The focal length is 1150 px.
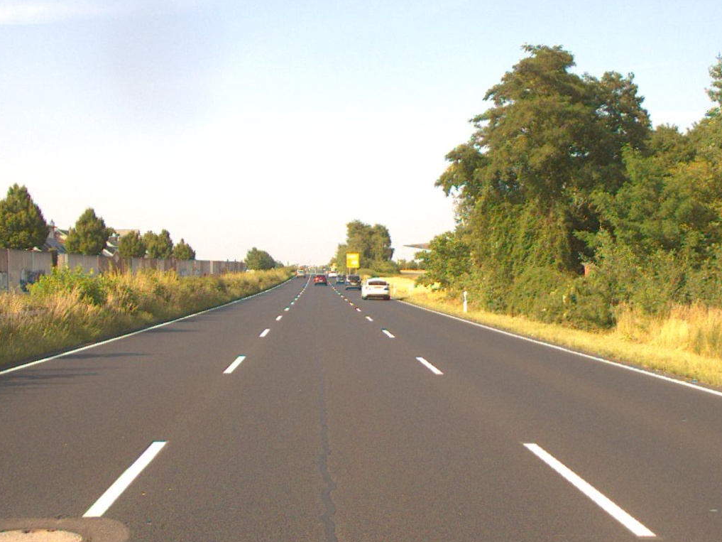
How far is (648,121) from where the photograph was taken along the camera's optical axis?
6578cm

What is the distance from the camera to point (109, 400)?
46.3ft

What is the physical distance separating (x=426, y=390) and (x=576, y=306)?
27373 millimetres

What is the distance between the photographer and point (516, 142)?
55.8m

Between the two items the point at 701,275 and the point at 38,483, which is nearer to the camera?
the point at 38,483

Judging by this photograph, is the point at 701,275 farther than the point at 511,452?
Yes

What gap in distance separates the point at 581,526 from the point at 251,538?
2.11 m

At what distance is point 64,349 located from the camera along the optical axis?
80.6 feet

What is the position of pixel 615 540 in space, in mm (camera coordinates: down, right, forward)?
(1542, 1528, 6896)

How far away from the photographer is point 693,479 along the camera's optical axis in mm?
8995

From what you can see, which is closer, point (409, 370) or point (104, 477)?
point (104, 477)

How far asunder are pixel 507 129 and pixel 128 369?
34.3 meters

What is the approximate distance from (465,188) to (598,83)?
28.7 ft

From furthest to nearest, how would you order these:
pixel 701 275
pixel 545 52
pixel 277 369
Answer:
pixel 545 52 → pixel 701 275 → pixel 277 369

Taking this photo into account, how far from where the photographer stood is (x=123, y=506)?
25.2 ft

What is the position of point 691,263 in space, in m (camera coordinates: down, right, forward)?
(-0.25, 11.90, 41.40)

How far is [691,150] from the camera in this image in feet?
175

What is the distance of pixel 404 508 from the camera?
774cm

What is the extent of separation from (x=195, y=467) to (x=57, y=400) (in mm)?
5612

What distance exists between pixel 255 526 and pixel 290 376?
35.7 ft

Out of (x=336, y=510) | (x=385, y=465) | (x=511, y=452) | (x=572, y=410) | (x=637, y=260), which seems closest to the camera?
(x=336, y=510)

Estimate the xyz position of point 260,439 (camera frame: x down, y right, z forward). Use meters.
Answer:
(1.53, -0.96, 10.93)

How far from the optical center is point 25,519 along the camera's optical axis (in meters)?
7.26
